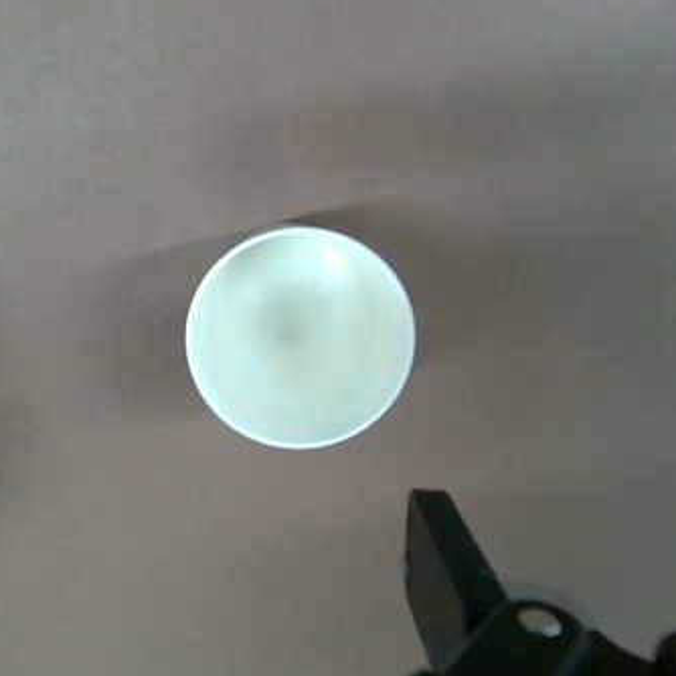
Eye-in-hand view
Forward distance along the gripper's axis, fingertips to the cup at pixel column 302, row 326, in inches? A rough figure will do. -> Something like 7 inches.
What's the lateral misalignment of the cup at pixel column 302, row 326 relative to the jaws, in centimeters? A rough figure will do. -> 4 centimeters right to line up with the cup at pixel column 302, row 326.
